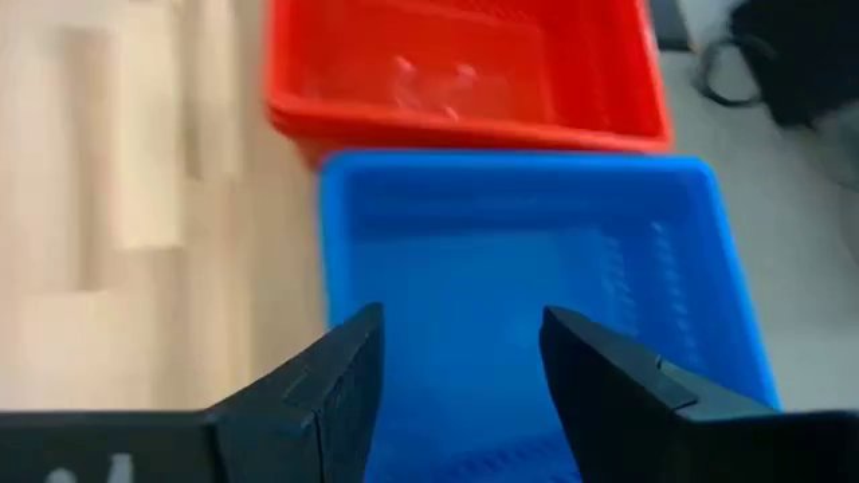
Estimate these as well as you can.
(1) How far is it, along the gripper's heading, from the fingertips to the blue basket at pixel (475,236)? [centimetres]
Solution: About 9 cm
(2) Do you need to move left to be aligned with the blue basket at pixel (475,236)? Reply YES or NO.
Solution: NO
